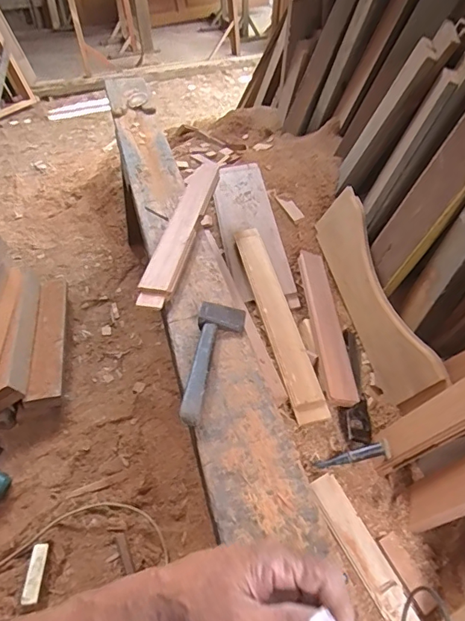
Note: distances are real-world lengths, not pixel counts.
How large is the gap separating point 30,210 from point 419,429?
2.434 meters

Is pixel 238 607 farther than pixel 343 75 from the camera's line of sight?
No

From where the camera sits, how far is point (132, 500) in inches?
57.72

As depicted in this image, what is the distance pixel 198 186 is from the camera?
4.925 feet

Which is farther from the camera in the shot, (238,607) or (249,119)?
(249,119)

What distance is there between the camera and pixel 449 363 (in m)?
1.183

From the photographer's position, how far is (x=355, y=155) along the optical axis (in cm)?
154.4

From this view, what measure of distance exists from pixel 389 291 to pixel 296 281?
29.7cm

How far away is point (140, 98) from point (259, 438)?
1724 mm

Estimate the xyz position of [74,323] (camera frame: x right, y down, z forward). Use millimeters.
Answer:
(-696, 57, 2025)

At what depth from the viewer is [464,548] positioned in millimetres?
1028

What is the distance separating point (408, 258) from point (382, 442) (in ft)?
1.699

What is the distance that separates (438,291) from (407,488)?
501 mm

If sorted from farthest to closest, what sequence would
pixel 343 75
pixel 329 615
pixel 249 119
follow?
pixel 249 119 > pixel 343 75 > pixel 329 615

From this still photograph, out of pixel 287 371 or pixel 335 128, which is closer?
pixel 287 371

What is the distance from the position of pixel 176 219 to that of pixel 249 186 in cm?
48.7

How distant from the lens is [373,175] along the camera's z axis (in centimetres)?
148.5

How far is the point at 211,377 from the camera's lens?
1003 mm

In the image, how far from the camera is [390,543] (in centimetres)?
105.0

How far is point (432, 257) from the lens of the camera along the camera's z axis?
1.265m

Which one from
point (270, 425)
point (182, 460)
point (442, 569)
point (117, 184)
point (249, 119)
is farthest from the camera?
point (117, 184)

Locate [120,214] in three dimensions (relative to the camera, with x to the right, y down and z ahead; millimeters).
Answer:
(-593, -504, 2426)

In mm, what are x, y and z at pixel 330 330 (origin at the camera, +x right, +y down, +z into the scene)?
(299, 62, 1407)
